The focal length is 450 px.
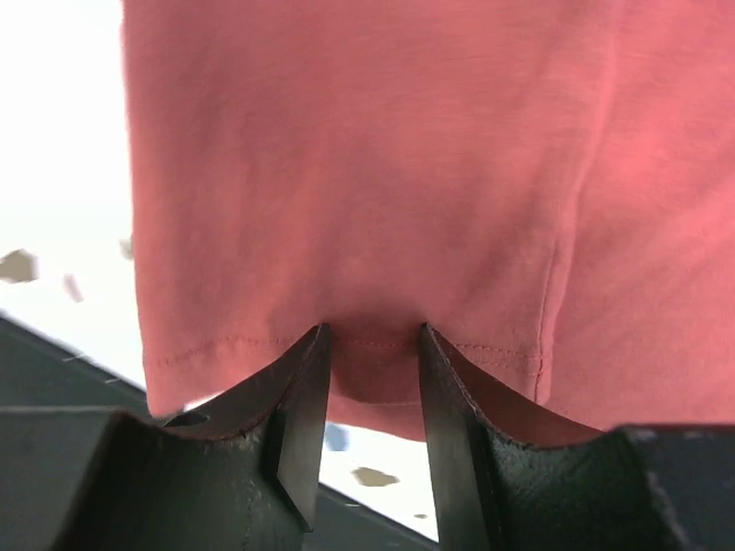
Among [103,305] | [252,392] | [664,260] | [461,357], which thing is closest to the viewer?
[252,392]

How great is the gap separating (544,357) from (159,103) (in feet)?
0.47

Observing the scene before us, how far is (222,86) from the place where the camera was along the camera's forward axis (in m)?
0.13

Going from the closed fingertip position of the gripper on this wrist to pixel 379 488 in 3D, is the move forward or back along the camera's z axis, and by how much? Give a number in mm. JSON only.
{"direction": "forward", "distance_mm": 36}

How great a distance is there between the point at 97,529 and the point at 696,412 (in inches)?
7.15

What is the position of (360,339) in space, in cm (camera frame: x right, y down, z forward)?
(-0.6, 1.9, 15.6)

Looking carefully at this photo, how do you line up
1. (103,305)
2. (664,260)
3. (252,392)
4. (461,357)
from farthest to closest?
(103,305)
(664,260)
(461,357)
(252,392)

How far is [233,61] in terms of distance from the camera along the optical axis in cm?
12.4

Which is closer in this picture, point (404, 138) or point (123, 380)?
point (404, 138)

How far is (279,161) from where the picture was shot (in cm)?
13.8

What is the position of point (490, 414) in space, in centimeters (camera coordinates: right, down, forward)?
(1.9, 2.2, 7.6)

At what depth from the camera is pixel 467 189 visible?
13.5 centimetres

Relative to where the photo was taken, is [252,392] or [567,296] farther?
[567,296]

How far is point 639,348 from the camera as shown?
14.7cm

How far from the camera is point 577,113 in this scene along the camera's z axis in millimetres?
125

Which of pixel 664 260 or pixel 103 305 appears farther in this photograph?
pixel 103 305

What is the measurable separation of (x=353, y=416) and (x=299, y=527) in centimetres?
7.4

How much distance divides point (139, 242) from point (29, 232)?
38mm

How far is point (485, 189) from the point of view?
134 mm

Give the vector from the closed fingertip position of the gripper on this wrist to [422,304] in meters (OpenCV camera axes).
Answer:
(0.016, -0.011, 0.000)

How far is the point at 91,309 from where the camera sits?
0.16m

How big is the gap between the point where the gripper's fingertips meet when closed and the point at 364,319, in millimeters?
7

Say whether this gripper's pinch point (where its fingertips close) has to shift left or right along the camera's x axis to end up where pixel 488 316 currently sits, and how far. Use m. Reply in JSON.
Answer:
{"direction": "right", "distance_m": 0.038}

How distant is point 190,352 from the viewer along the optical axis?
0.16 m

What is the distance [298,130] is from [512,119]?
0.204 ft

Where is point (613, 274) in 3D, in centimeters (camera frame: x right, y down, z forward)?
(7.3, -0.2, 13.9)

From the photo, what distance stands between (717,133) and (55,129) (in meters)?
0.18
